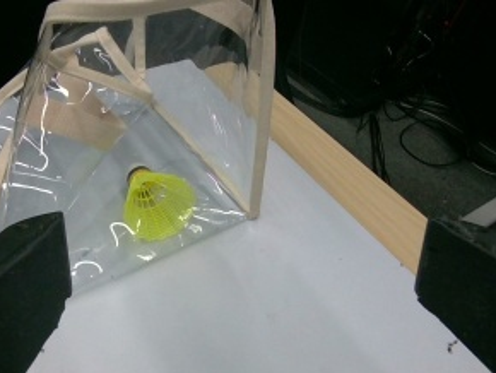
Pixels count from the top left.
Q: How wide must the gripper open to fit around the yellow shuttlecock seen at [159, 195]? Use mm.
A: 57mm
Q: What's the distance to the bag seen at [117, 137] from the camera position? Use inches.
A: 12.8in
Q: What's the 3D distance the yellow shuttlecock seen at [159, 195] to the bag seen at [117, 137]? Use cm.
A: 6.3cm
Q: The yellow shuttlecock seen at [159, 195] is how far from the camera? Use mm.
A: 337mm
